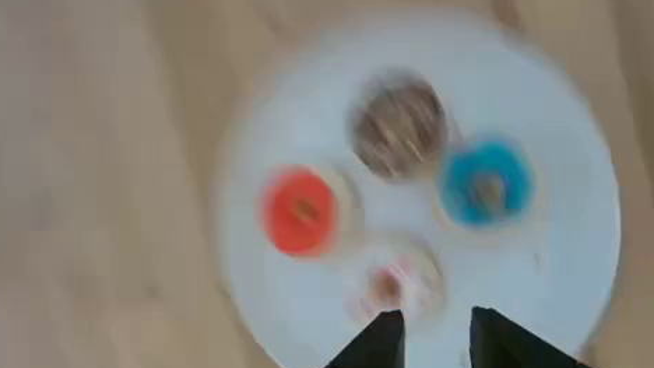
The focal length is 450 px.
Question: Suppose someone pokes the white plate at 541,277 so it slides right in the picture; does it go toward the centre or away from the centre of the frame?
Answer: away from the centre

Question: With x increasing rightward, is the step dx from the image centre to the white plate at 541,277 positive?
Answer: yes

